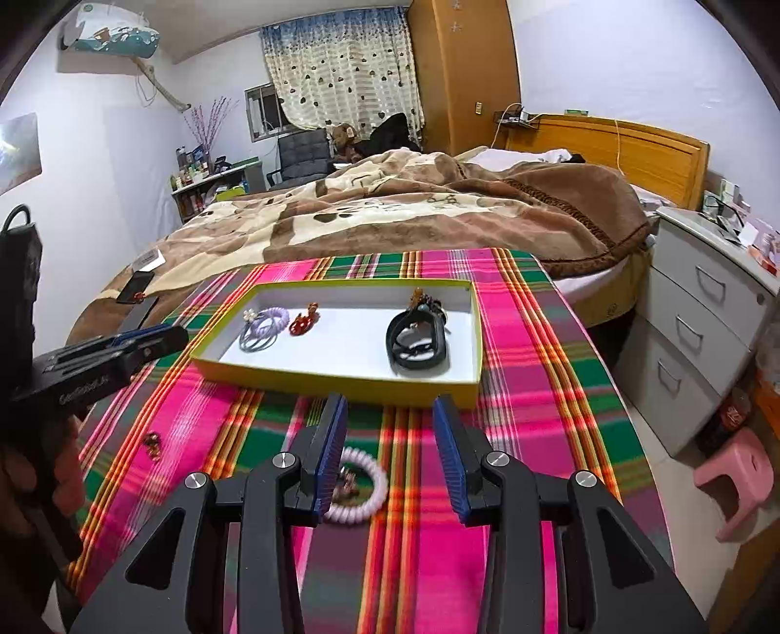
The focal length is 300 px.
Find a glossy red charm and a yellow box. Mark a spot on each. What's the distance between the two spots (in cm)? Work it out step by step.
Glossy red charm: at (302, 324), depth ~ 32.9 cm
Yellow box: at (342, 355), depth ~ 29.2 cm
Offset across the image ~ 6.0 cm
Depth offset = 32.9 - 29.2 = 3.7 cm
Straight-line distance = sqrt(offset across the image**2 + depth offset**2) = sqrt(6.0**2 + 3.7**2) = 7.0 cm
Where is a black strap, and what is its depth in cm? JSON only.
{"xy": [402, 320], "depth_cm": 28.5}
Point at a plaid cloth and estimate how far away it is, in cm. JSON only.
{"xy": [407, 571], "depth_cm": 13.1}
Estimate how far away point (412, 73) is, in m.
1.878
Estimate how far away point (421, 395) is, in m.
0.220
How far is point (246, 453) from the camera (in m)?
0.207
